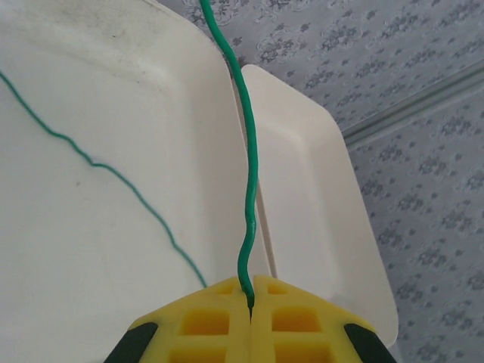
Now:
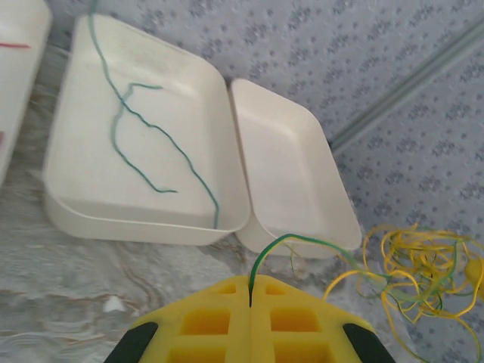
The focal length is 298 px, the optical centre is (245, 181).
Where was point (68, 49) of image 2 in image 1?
out of view
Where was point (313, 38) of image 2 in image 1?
[370, 14]
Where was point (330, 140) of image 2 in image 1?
hidden
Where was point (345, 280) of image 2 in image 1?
hidden
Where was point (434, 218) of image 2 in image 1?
[456, 262]
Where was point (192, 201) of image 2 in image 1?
hidden
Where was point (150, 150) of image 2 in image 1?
[92, 218]
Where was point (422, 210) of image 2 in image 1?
[442, 250]
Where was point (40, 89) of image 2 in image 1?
out of view
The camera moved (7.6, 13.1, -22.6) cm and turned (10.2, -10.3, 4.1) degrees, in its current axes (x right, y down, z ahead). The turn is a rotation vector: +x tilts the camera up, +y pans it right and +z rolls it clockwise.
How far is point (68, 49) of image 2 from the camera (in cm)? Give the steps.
Same point in image 1: out of view, so can't triangulate
Depth ≈ 50.2 cm
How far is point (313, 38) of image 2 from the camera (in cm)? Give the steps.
Same point in image 1: (370, 14)
Lens distortion: small
Without the rotation = (370, 14) rotated by (-10.2, 10.3, -4.1) degrees = (414, 57)
Parallax in x = 414 - 313 = 101 px
Pixels from centre = 414 - 245 = 169 px
Depth = (focal length · move right - pixels from centre · move ahead) / parallax = (298 · 7.6 - 169 · (-22.6)) / 101 = (2264.8 - (-3819.4)) / 101 = 6084.2 / 101 = 60.2 cm
